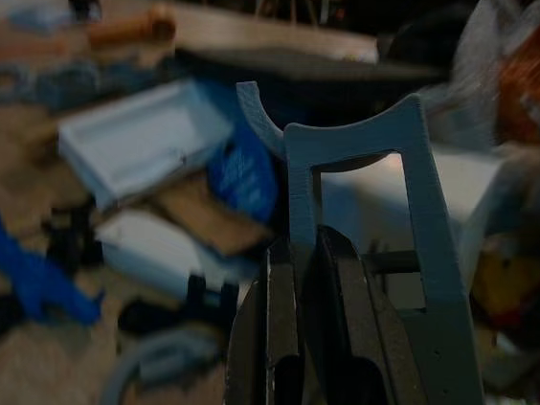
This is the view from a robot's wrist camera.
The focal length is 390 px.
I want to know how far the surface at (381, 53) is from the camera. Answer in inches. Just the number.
15

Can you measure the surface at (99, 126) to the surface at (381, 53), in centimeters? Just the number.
28

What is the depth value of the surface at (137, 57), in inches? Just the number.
21

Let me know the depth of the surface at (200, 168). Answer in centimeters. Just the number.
28

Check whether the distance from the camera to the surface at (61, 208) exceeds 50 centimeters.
no

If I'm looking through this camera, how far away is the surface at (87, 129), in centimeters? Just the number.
29

